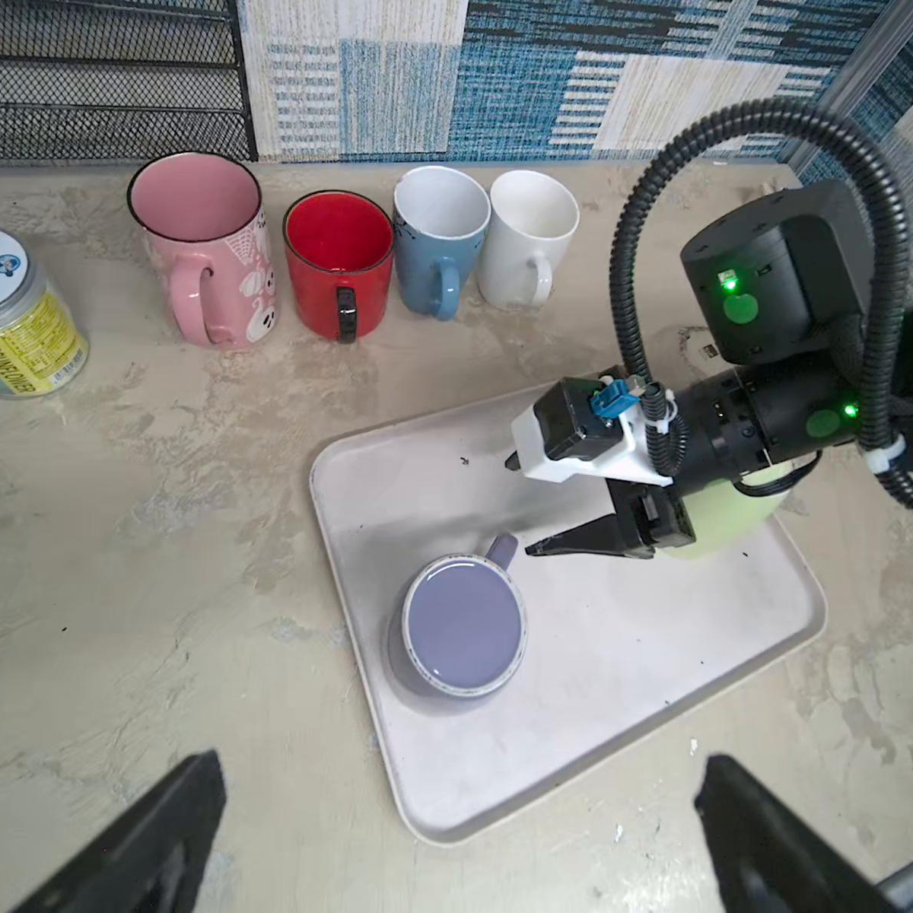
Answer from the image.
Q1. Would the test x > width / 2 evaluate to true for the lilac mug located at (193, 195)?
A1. no

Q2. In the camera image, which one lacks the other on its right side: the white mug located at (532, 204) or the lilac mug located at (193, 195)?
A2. the white mug

